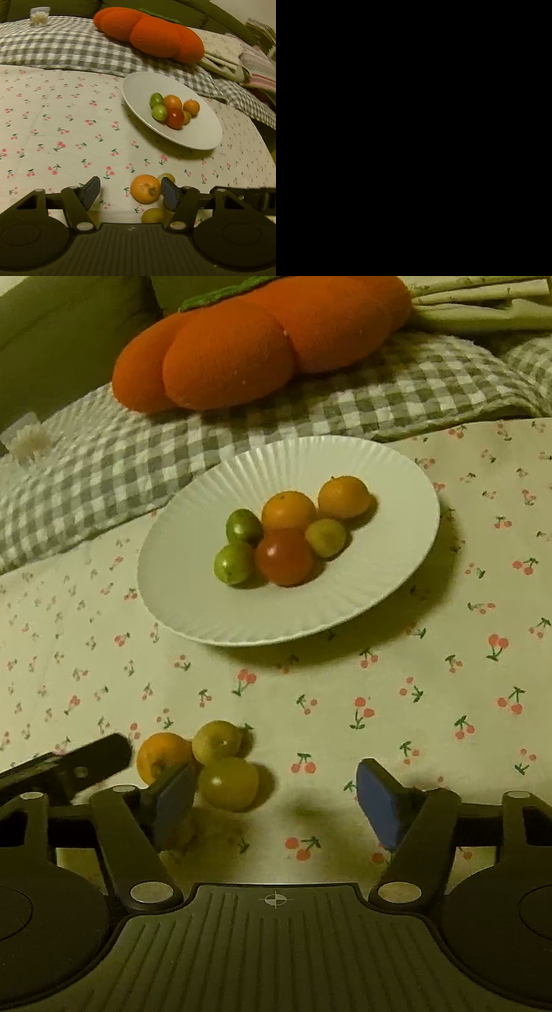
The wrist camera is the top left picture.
* **the small yellowish fruit located at (153, 215) distance from viewpoint:** 16 cm
* **the point at (55, 167) depth (from camera):** 18 cm
* **distance from camera to the orange pumpkin cushion located at (150, 34):** 32 cm
* **the point at (46, 94)-the point at (74, 202) closer to camera:** the point at (74, 202)
* **closer one (the point at (189, 200), the point at (63, 144)):** the point at (189, 200)
